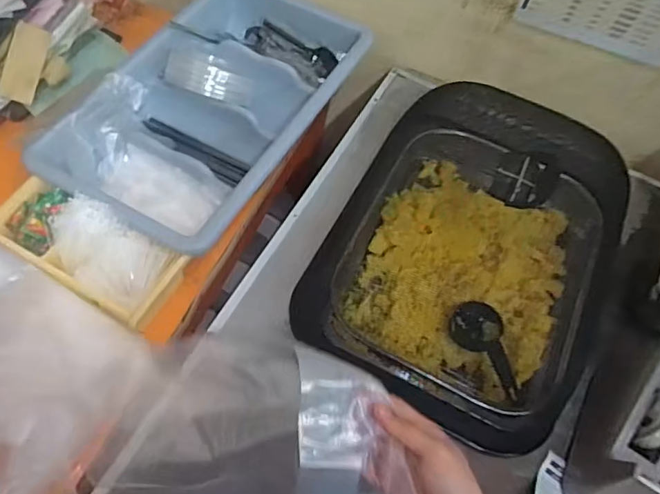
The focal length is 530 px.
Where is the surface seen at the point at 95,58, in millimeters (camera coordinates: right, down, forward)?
(-396, -315, 860)

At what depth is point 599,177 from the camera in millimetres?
741

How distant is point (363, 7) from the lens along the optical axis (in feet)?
2.86

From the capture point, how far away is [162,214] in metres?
0.70

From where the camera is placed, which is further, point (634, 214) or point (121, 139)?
point (634, 214)

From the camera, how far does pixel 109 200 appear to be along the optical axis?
23.70 inches

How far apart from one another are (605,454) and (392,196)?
1.223ft

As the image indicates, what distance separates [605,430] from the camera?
59.9 cm

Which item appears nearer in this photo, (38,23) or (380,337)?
(380,337)

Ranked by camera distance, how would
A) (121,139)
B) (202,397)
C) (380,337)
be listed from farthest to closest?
(121,139) > (380,337) > (202,397)

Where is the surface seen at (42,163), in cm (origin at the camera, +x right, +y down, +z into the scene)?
(-36.3, -10.5, 63.2)

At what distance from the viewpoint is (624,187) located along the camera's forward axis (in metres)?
0.71

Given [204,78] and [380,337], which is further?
[204,78]

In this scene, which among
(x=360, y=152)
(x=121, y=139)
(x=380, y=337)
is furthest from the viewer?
(x=360, y=152)

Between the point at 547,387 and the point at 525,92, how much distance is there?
1.482 ft

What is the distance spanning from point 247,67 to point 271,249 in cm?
31.2

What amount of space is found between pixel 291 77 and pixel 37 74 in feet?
1.22

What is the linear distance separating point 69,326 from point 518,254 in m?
0.55

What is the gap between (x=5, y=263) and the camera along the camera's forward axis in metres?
0.61

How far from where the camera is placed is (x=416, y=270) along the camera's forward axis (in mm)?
676

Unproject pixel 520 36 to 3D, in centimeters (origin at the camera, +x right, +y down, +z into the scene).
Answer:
(26.1, -29.5, 80.9)

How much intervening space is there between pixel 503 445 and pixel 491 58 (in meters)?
0.56

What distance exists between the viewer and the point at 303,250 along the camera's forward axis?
0.70 m
